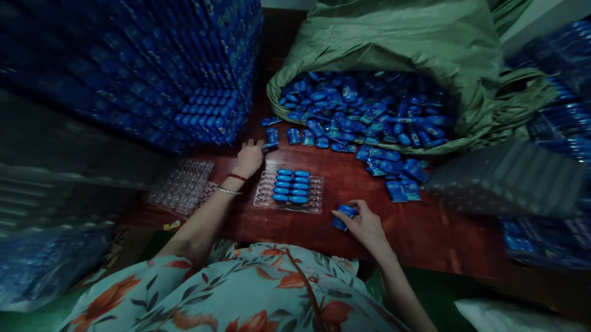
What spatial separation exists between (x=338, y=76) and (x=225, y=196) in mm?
497

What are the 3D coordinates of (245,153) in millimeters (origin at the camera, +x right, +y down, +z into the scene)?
(-129, -44, 398)

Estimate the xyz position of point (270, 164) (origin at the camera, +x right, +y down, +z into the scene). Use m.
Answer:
(-0.075, -0.006, 0.464)

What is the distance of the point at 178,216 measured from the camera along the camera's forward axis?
371mm

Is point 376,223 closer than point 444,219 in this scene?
Yes

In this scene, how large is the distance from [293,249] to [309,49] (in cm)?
67.2

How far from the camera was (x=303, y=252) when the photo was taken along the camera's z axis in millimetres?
319

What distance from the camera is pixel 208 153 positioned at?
447 mm

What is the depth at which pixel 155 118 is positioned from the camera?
30.1 centimetres

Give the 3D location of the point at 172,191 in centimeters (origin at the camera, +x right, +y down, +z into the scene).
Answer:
(-31.1, 8.5, 37.5)

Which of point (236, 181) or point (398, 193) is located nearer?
point (236, 181)

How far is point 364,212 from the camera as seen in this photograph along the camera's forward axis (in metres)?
0.36

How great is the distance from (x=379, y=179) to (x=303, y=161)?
21.2 centimetres

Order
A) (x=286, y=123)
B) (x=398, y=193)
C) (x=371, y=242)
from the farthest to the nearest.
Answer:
(x=286, y=123) → (x=398, y=193) → (x=371, y=242)

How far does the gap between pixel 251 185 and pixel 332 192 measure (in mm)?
216

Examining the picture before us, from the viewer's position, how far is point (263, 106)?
0.62m

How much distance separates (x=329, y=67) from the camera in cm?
37.8

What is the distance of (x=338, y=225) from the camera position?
0.39 metres

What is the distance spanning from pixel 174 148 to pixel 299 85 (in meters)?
0.40

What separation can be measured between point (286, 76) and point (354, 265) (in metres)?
0.63

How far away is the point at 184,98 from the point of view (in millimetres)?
353

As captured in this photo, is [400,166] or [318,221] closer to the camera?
[318,221]

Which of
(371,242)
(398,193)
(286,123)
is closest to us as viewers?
(371,242)
